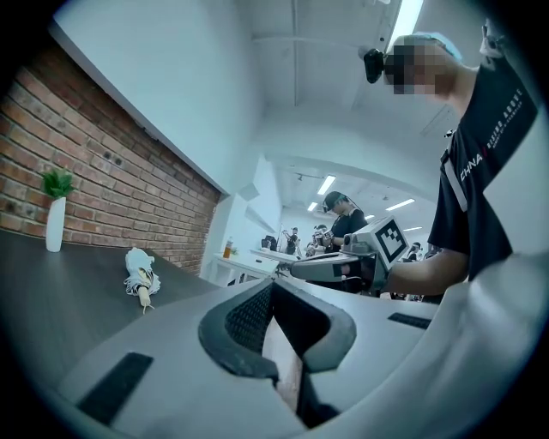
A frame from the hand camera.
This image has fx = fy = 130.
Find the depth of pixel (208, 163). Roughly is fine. 98 cm
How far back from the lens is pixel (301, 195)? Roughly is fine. 473 cm
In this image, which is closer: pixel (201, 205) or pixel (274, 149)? pixel (201, 205)
